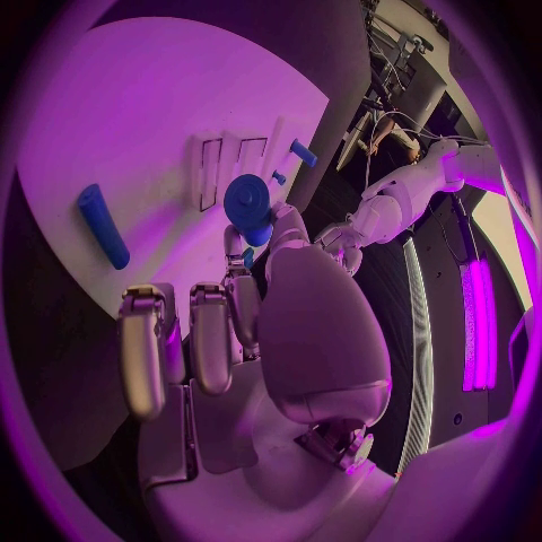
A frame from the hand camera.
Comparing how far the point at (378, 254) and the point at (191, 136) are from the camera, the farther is the point at (378, 254).
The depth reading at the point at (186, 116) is 74 mm.
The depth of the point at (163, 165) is 82 mm.
